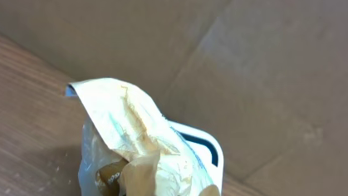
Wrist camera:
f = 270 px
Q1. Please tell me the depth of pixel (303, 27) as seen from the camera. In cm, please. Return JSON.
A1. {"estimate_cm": 22.3}

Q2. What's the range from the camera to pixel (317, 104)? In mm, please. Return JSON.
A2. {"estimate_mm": 258}

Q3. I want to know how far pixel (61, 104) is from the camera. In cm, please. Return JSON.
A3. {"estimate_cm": 29.7}

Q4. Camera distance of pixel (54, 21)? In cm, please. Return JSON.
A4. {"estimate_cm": 30.3}

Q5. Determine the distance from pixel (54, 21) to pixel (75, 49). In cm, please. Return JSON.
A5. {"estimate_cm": 3.7}

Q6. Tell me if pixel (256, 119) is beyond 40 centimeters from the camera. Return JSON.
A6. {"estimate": false}

